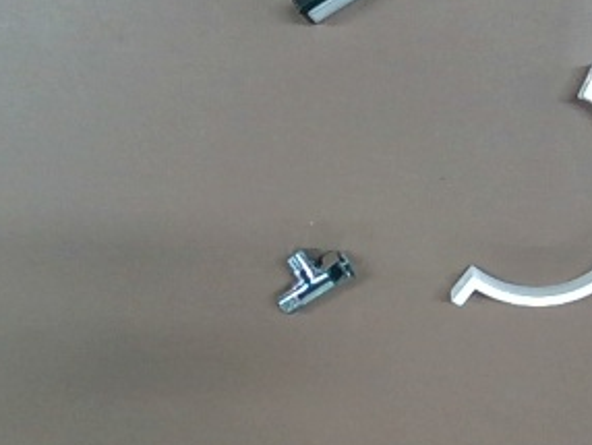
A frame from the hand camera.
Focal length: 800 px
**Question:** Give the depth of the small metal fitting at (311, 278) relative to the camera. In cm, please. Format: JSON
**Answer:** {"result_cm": 57.7}

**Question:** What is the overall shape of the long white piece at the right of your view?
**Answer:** curved, with a bent end

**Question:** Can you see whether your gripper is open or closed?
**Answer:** No, none of my gripper is visible in this view.

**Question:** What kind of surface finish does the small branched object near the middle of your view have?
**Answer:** shiny, chrome-like

